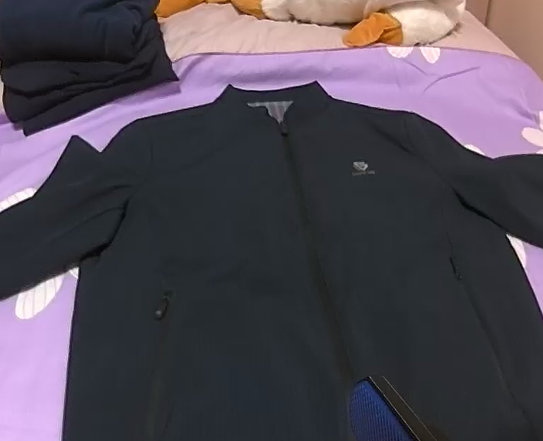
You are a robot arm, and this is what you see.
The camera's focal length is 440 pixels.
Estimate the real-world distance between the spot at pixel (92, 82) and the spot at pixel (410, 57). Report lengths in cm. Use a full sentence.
The estimated distance from the spot at pixel (410, 57) to the spot at pixel (92, 82) is 58.7 cm.
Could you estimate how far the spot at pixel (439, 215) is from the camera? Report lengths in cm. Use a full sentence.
The estimated depth of the spot at pixel (439, 215) from the camera is 51.9 cm.
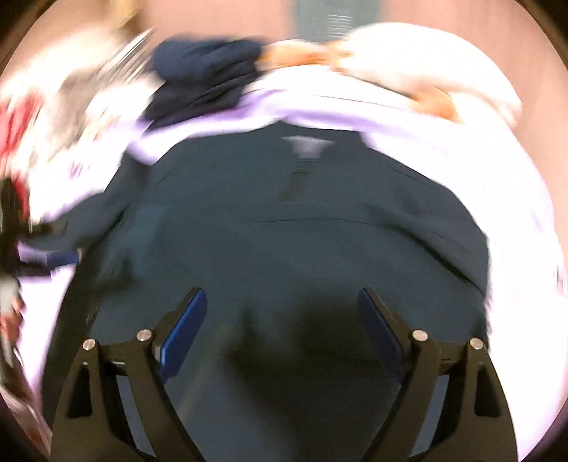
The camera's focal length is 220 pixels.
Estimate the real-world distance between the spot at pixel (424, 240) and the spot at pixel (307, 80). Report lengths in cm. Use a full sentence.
The estimated distance from the spot at pixel (307, 80) to the spot at pixel (424, 240) is 49.6 cm.
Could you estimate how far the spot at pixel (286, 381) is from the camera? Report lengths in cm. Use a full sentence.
The estimated depth of the spot at pixel (286, 381) from the camera is 16.6 cm.
